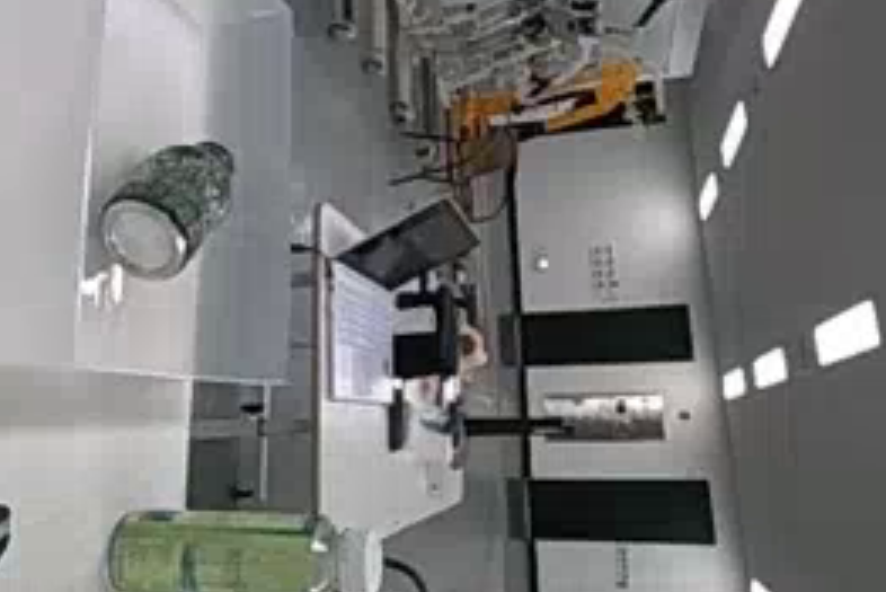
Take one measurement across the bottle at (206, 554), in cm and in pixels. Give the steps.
Real span: about 17.9 cm
Edge pixels: (113, 547), (379, 567)
Span in pixels = sqrt((379 - 113)^2 + (567 - 547)^2) = 267 px
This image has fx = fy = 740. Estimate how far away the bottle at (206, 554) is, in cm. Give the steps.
Distance from the camera = focal length * real span / span in pixels = 740 * 17.9 / 267 = 49.6 cm
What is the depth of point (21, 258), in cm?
36.4
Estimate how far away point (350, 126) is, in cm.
374.2
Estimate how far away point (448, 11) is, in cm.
502.6
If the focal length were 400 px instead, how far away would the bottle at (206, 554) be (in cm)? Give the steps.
Distance from the camera = focal length * real span / span in pixels = 400 * 17.9 / 267 = 26.8 cm
